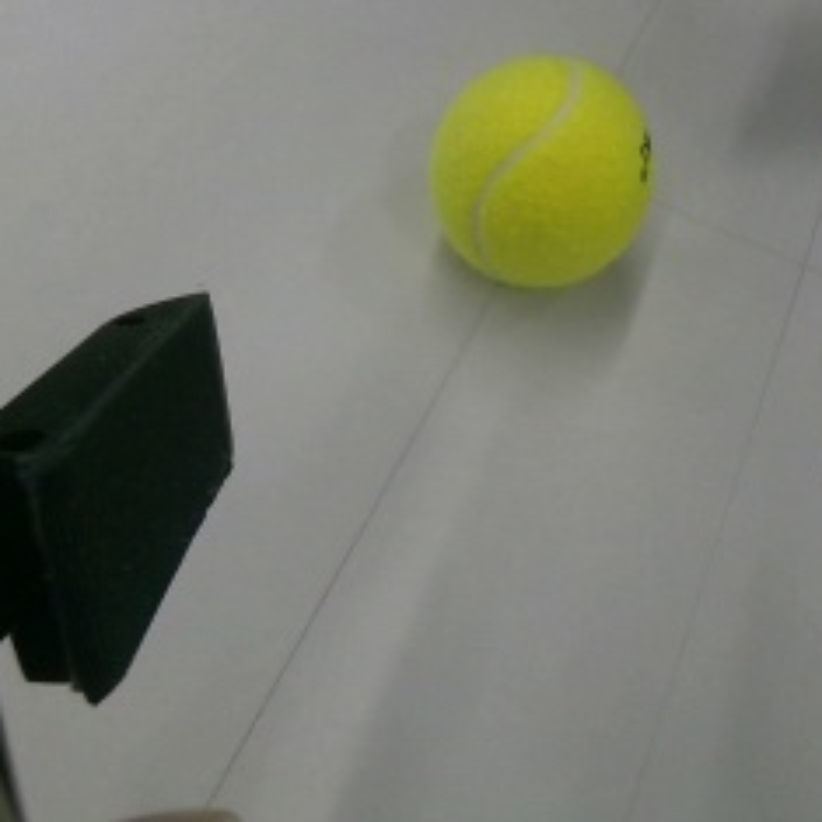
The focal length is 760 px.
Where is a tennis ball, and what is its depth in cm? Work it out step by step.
Pixel: (540, 155)
Opposite edges: (542, 57), (542, 285)
Size in pixels = 285 - 57 = 228 px
Physical size ≈ 6.2 cm
Depth = focal length × physical size / size in pixels = 760 × 6.2 / 228 = 20.7 cm
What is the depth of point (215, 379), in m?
0.10
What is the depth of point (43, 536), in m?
0.07
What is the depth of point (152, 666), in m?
0.18
